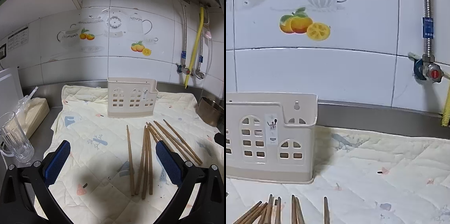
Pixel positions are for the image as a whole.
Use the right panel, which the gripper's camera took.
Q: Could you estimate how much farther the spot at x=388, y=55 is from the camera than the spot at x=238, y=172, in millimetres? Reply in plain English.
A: 83 mm.
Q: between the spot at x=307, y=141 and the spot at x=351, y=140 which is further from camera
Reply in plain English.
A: The spot at x=351, y=140 is further.
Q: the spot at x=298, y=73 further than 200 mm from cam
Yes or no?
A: yes
